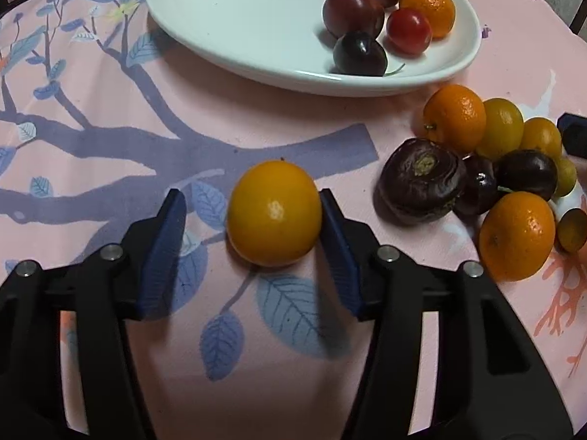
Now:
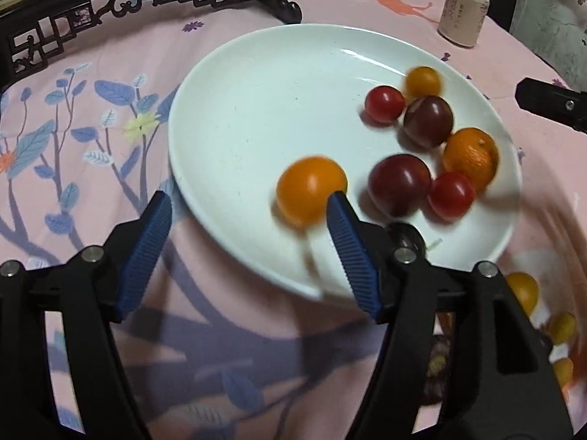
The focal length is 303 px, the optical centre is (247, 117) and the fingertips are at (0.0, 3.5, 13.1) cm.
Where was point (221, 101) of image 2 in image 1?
out of view
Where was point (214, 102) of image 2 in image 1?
out of view
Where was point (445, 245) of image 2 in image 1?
[409, 70]
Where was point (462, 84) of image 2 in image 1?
out of view
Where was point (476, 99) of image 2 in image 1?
out of view
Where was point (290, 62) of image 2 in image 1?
out of view
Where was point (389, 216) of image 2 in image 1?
[345, 33]
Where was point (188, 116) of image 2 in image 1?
out of view
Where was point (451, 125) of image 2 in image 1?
out of view
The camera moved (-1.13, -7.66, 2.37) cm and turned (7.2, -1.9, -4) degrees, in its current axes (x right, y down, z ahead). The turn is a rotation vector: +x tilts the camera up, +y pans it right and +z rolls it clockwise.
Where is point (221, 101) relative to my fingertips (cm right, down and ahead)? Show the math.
In image 1: out of view, so can't triangulate
Depth ≈ 22.6 cm
Right of the camera = (x - centre x) × depth / focal length = (221 - 247) × 22.6 / 303 = -1.9 cm
Down from the camera = (y - centre y) × depth / focal length = (101 - 117) × 22.6 / 303 = -1.2 cm
Offset = (right, down, depth) - fingertips = (-1.9, -1.2, 22.6) - (0.0, 3.5, 13.1) = (-1.9, -4.7, 9.5) cm
Would closing now pinch that exact spot? no
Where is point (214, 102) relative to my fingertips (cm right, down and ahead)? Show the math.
In image 1: out of view, so can't triangulate
Depth ≈ 22.1 cm
Right of the camera = (x - centre x) × depth / focal length = (214 - 247) × 22.1 / 303 = -2.4 cm
Down from the camera = (y - centre y) × depth / focal length = (102 - 117) × 22.1 / 303 = -1.1 cm
Offset = (right, down, depth) - fingertips = (-2.4, -1.1, 22.1) - (0.0, 3.5, 13.1) = (-2.4, -4.6, 9.0) cm
Would closing now pinch that exact spot? no
